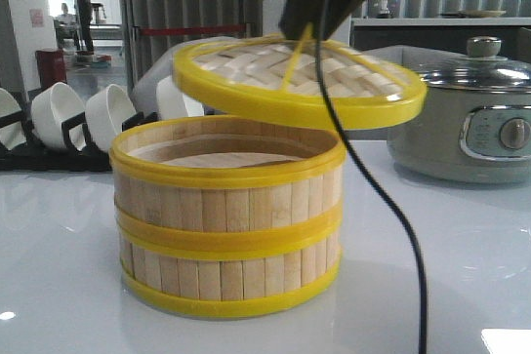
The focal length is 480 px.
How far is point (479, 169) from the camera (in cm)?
65.6
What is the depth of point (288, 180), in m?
0.370
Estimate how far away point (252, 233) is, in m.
0.376
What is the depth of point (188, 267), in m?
0.387
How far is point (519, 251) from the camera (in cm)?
51.3
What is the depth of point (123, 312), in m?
0.417
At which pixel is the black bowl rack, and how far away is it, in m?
(16, 149), 0.841 m
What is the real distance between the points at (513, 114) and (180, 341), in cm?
51.9
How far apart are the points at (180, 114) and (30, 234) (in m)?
0.281
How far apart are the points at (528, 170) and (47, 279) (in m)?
0.618
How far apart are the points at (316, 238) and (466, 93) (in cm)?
37.3
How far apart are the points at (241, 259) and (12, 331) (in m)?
0.196
